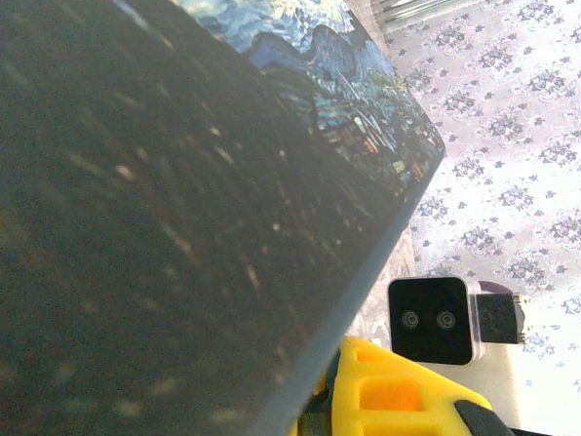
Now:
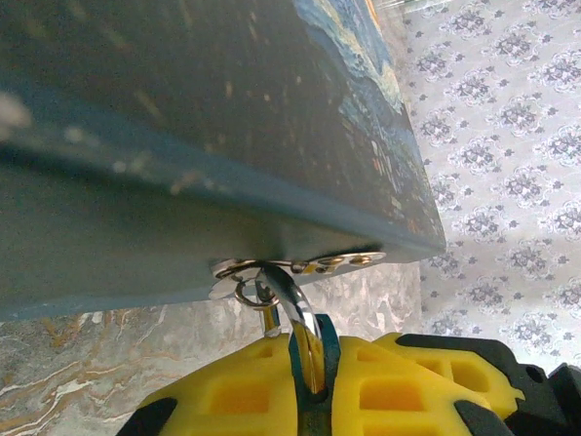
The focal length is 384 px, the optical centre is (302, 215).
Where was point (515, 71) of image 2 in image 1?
[499, 84]
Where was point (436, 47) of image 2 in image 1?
[420, 64]
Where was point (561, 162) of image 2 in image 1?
[552, 171]
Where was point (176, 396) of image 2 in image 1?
on the gripper
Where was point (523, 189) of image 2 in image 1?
[516, 200]
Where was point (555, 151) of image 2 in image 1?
[544, 161]
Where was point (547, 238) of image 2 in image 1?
[543, 248]
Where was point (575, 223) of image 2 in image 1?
[571, 232]
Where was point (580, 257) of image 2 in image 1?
[578, 266]
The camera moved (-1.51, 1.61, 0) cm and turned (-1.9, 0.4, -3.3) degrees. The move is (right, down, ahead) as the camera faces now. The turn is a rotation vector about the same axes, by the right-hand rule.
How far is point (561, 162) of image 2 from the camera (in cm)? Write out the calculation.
In image 1: (552, 171)
Lens distortion: small
Without the rotation = (552, 171) rotated by (1.9, -0.4, 3.3) degrees = (552, 173)
Parallax in y = 173 - 162 = 11 px
Pixels from centre = 173 - 215 = -42 px
Depth = (focal length * move down - pixels from centre * move ahead) / parallax = (384 * 1.61 - (-42) * 0) / 11 = (618.24 - 0) / 11 = 618.24 / 11 = 56.2 cm
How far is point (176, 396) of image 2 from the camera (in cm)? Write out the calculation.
In image 1: it moves with the camera, so can't triangulate
Depth by eye ~ 6.4 cm
